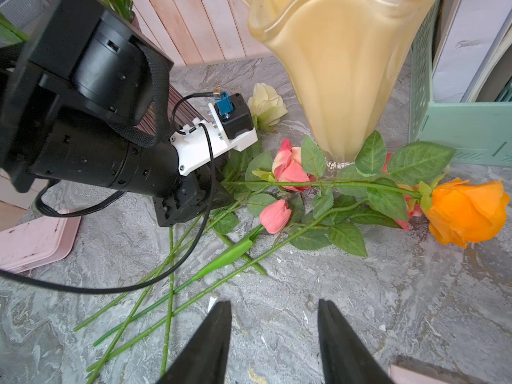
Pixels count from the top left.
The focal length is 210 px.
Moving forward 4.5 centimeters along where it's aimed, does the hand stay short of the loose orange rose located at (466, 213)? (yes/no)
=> Yes.
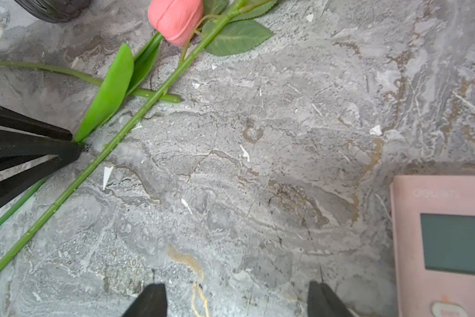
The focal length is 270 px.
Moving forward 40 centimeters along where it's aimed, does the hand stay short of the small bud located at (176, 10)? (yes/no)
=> No.
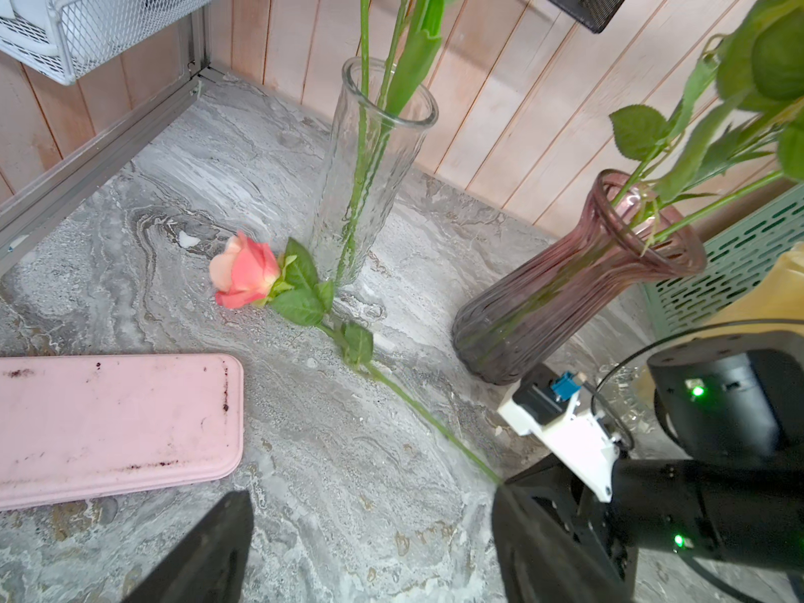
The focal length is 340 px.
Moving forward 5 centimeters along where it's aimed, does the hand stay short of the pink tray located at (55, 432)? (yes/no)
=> Yes.
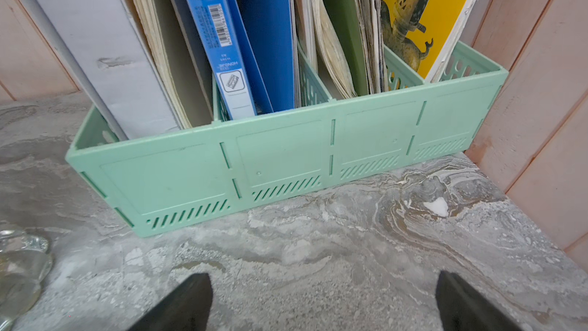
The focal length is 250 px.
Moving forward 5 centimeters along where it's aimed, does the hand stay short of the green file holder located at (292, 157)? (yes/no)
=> Yes.
